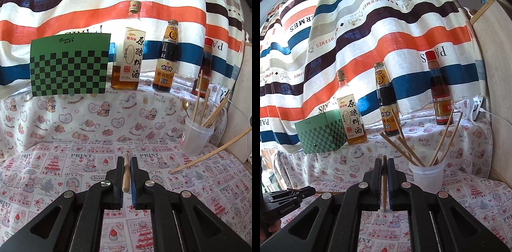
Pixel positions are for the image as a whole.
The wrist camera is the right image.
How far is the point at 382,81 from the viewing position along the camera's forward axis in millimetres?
354

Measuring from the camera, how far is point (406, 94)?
320 millimetres

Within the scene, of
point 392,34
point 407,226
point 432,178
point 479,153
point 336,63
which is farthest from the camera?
point 336,63

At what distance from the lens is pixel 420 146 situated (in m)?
0.342

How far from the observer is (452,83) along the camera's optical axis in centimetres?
31.8

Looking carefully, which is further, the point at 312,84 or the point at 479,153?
the point at 312,84

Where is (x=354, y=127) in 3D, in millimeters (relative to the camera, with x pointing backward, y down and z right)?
(-380, 4, -101)

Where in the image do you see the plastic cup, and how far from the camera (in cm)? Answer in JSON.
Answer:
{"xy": [426, 174], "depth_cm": 24.4}

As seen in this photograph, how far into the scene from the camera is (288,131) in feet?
1.368

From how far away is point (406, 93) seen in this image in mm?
319

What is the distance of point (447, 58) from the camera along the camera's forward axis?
0.951ft

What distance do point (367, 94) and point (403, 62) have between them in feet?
0.556

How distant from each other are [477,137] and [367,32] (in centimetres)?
52.5

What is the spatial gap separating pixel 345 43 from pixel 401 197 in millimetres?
472

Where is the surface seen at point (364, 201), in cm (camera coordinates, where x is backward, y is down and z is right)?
(-6.4, 4.8, -1.4)

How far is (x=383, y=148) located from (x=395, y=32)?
0.361 m

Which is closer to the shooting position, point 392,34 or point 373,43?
point 392,34

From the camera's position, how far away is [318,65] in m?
0.377
